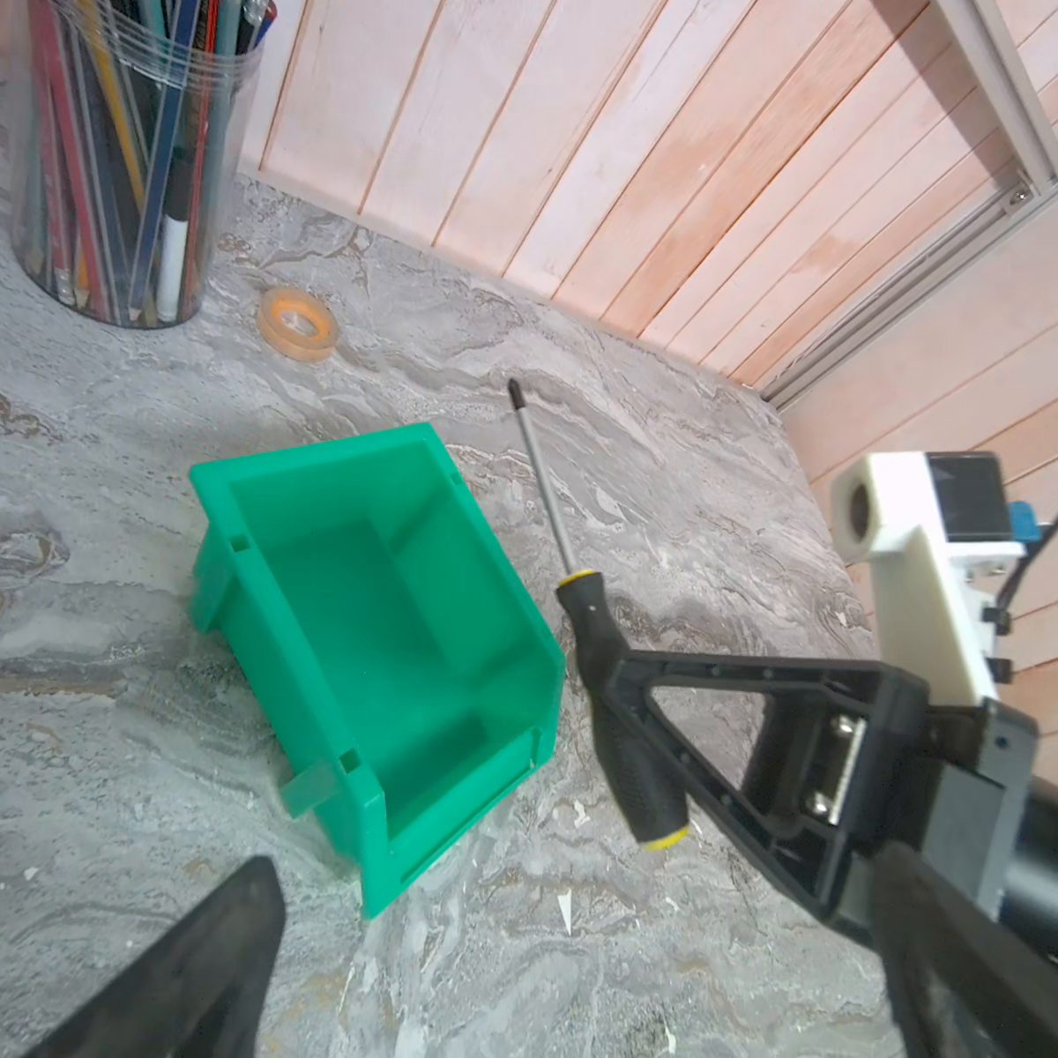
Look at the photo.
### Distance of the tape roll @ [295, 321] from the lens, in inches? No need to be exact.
15 in

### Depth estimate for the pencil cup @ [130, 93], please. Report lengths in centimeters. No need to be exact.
24 cm

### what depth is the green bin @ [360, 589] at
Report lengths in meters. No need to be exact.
0.34 m

